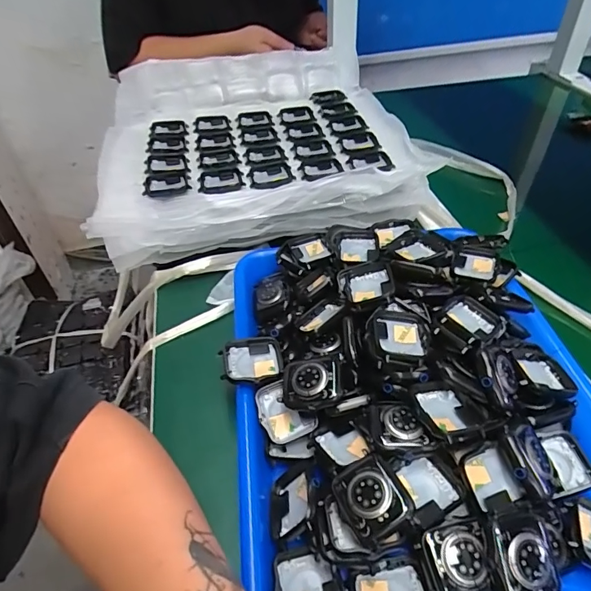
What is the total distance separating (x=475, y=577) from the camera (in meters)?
0.231

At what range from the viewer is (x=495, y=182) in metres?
0.571

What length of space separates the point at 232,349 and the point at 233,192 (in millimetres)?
182

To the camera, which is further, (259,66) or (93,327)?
(93,327)

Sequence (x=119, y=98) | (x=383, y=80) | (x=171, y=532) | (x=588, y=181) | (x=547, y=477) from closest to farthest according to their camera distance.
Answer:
(x=171, y=532) → (x=547, y=477) → (x=119, y=98) → (x=588, y=181) → (x=383, y=80)

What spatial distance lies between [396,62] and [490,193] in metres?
0.823

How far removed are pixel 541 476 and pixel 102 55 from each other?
4.054ft

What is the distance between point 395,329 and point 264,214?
0.190 meters

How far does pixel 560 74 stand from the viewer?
2.603ft

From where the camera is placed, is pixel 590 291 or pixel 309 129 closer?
pixel 309 129

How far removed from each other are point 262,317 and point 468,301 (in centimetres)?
17.2

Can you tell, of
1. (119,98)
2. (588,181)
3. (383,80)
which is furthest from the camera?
(383,80)

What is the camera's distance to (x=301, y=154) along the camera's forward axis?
0.515 metres

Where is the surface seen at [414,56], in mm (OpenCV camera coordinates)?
(336, -674, 1237)

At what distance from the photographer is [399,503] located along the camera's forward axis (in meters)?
0.242

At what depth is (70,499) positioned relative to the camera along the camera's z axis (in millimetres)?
252

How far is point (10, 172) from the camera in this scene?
1.306 metres

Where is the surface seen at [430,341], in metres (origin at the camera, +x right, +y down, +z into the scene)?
(0.095, 0.032, 0.310)

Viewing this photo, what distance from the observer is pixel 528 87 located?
33.47 inches

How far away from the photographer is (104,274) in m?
1.586

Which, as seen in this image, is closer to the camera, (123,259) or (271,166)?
(123,259)

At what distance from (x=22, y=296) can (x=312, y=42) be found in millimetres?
1007

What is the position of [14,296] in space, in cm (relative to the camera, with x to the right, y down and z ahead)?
(-76.1, 0.2, 119.2)
